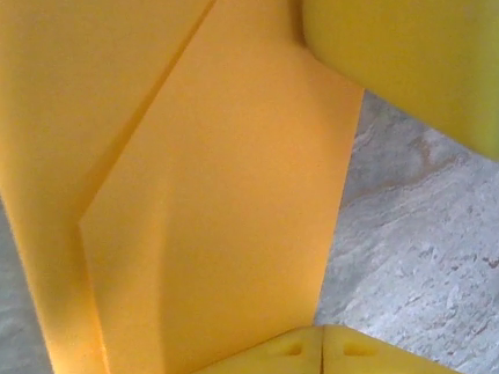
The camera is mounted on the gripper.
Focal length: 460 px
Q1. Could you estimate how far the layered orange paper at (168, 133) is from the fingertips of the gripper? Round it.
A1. 5 centimeters in a straight line.

